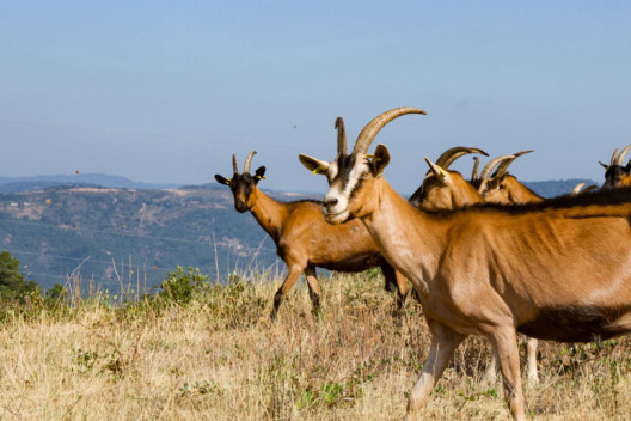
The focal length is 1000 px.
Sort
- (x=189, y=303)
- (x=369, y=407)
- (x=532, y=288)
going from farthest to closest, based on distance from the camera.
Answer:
1. (x=189, y=303)
2. (x=369, y=407)
3. (x=532, y=288)

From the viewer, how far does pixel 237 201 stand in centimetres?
1695

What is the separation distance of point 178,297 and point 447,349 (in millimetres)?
8561

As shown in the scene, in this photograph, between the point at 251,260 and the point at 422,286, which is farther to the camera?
the point at 251,260

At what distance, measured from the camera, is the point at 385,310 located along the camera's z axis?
46.1 feet

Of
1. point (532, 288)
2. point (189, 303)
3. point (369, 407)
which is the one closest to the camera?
point (532, 288)

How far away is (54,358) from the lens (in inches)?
443

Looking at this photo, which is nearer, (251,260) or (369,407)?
(369,407)

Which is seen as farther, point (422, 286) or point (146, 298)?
point (146, 298)

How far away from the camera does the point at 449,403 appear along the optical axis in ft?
29.1

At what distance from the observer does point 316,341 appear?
35.1ft

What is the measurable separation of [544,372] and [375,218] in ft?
11.5

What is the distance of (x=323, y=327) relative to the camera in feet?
38.7

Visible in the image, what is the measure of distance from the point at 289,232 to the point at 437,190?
4459 mm

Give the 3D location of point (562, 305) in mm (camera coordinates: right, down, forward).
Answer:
(1840, 710, 7290)

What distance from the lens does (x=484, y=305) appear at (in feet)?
24.3

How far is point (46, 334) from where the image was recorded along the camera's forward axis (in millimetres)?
12886

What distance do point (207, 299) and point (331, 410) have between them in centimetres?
717

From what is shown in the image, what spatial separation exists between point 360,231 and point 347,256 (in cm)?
49

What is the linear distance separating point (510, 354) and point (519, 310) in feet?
1.17

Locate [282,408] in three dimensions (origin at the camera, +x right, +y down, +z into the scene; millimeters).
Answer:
(-276, 1685, 8506)

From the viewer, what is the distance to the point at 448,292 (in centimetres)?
749

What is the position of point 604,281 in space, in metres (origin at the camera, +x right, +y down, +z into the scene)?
(2.16, 0.53, 7.28)
